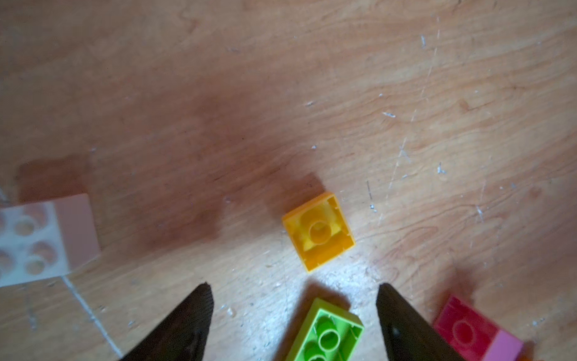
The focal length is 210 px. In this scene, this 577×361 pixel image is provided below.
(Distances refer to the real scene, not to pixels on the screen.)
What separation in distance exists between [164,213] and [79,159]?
0.05 metres

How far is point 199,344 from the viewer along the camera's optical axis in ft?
0.29

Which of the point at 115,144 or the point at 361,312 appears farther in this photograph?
the point at 361,312

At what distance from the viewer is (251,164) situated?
0.12m

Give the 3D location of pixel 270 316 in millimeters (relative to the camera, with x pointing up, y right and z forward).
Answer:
(-79, -11, 131)

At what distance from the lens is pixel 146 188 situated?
0.11 meters

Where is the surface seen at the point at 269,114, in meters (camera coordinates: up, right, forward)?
(0.035, -0.011, 0.118)

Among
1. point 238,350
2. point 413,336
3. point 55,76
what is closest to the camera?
point 413,336

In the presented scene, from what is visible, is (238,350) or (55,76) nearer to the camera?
(55,76)

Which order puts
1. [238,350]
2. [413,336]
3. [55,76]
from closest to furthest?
[413,336], [55,76], [238,350]

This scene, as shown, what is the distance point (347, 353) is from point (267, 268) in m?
0.07

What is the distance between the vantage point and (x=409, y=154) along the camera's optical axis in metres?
0.13

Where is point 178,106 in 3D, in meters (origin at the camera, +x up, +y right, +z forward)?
(0.037, -0.059, 0.112)

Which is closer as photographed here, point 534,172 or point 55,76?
point 55,76

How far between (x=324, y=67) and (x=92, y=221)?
0.15 m

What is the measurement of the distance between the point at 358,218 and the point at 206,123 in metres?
0.10

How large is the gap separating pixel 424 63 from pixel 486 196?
9.5 cm

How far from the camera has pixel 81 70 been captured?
0.345 ft

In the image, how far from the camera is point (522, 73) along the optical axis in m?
0.13

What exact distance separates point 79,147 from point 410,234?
195 millimetres

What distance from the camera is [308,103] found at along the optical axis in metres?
0.12

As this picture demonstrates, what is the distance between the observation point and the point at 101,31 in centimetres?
10.4

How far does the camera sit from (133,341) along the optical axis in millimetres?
122
